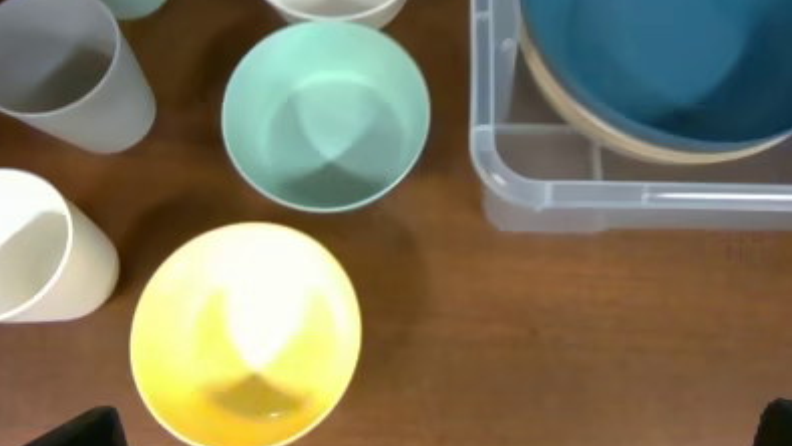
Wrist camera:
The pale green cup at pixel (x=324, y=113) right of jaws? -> no
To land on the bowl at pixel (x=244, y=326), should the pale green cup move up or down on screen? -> down
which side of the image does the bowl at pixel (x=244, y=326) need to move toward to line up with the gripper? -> right
